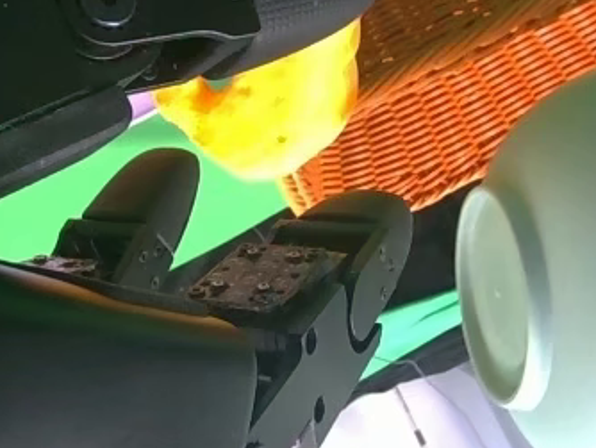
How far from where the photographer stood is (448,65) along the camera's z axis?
0.985 feet

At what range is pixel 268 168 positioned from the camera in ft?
1.01

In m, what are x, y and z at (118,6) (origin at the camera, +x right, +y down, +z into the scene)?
(-0.021, -0.026, 0.079)

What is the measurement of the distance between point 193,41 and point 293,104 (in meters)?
0.20

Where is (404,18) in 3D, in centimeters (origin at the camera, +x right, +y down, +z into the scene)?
(4.9, -9.6, 31.7)

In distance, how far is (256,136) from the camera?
30.0 centimetres

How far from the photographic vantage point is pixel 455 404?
1.75m

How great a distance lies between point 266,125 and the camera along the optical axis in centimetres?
29.4

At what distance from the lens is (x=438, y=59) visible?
0.965ft

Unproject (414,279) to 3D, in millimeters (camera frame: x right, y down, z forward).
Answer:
(152, 71, 922)

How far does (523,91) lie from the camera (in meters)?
0.47

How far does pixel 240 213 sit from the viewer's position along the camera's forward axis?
56.9 cm

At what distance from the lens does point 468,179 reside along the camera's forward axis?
1.519 ft
